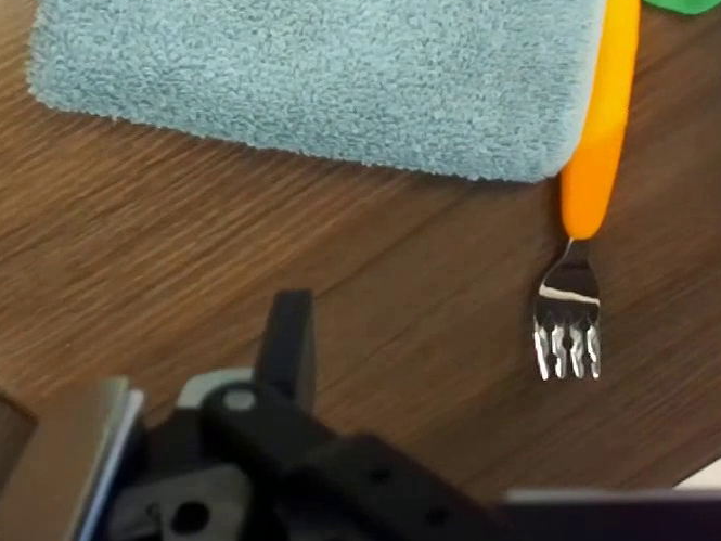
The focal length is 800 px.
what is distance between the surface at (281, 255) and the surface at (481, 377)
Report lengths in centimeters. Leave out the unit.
9.1
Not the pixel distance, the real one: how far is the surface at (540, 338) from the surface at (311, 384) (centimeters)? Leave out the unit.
16.9
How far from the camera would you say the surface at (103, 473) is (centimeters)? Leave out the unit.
9.9
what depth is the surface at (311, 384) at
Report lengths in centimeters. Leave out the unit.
15.0
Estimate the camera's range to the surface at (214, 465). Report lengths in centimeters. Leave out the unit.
11.3
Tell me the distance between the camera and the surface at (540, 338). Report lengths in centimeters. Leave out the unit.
30.1
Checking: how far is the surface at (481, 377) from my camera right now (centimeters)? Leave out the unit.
30.5
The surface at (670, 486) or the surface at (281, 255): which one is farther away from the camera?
surface at (670, 486)
